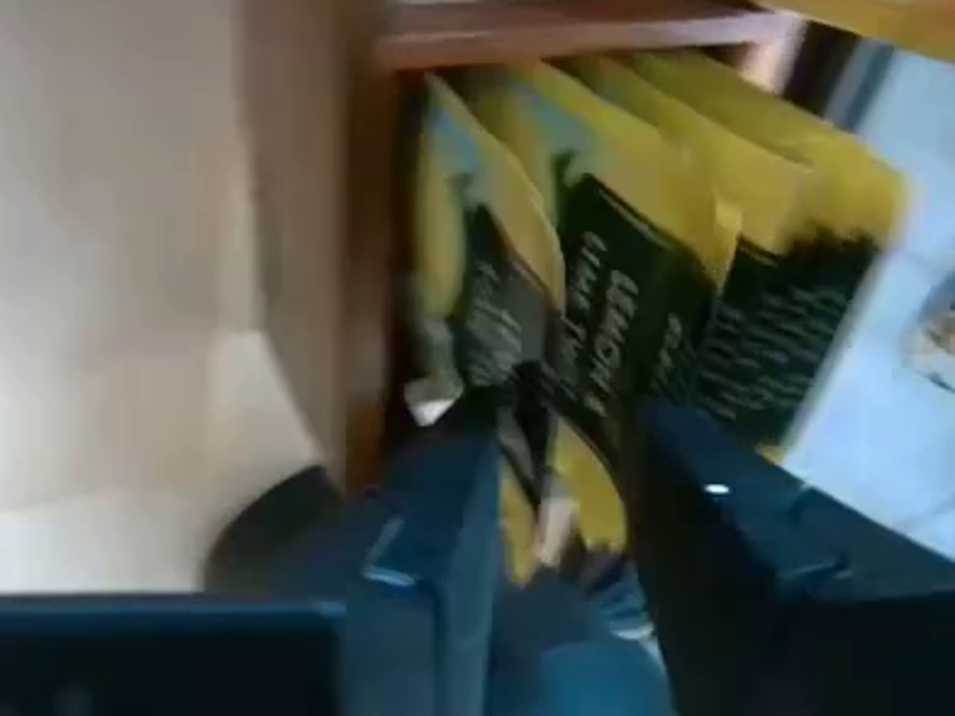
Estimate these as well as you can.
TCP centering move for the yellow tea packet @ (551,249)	left by 0.4 cm, up by 2.7 cm
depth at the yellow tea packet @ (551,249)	9.7 cm
